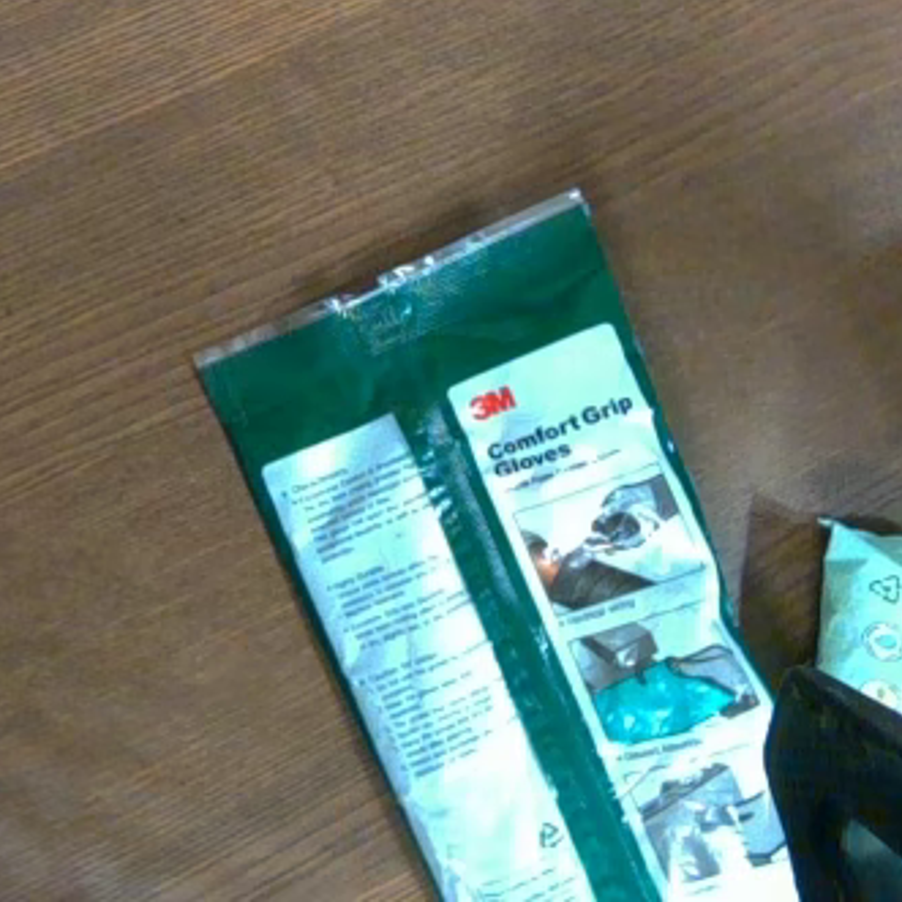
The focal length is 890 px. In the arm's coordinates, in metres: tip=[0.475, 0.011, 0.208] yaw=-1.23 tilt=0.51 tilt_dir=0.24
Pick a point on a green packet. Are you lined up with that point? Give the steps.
Green packet: at (440, 415)
Going straight down, the gripper lands at: (299, 543)
Offset right in the image ~ 0.048 m
Offset up in the image ~ 0.045 m
Image right, in the arm's axes = (cos(yaw), sin(yaw)) = (cos(-1.23), sin(-1.23)) = (0.334, -0.942)
Image up, in the arm's axes = (-sin(yaw), cos(yaw)) = (0.942, 0.334)
Move = offset right * image right + offset up * image up = 0.048 * (0.334, -0.942) + 0.045 * (0.942, 0.334) = (0.058, -0.030) m
Goal = tip + move = (0.475, 0.011) + (0.058, -0.030) = (0.533, -0.019) m
Distance to move = sqrt(0.058**2 + (-0.030)**2) = 0.065 m
Lined up (within 0.02 m)? 0.065 >= 0.02, so no
